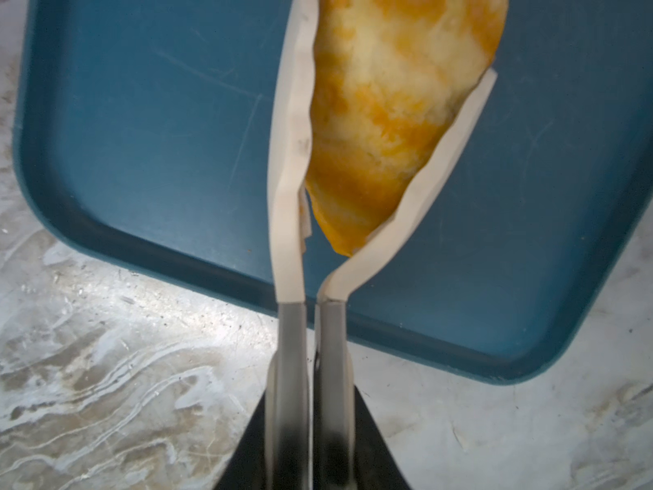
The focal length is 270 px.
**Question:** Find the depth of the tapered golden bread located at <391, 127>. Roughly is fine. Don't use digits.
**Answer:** ninety-three millimetres

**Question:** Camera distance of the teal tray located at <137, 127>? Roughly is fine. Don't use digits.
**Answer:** one hundred twelve millimetres

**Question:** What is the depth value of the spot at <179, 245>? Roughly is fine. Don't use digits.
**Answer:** one hundred twenty-five millimetres

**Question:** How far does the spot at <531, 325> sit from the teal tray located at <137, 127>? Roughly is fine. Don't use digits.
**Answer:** two hundred nineteen millimetres

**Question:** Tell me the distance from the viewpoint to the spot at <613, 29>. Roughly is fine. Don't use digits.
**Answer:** one hundred twenty-nine millimetres

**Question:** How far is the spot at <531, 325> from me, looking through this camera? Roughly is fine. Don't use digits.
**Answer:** one hundred sixty millimetres

